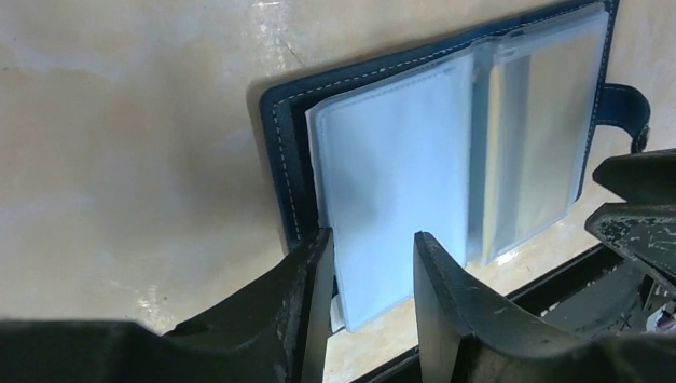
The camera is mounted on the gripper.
I want to know how far the point at (325, 176) is from the camera.
14.0cm.
Depth check: is the point at (150, 340) in front of the point at (353, 371) from the camera's point of view?
Yes.
What's the distance from my viewpoint to the point at (135, 336)?
3.6cm.
Tell me the distance between the point at (325, 176) and the point at (150, 340).
10.3cm.
depth from camera for the point at (63, 201)
11.5cm.
From this vantage point, how far off is the point at (147, 95)?
11.4cm.
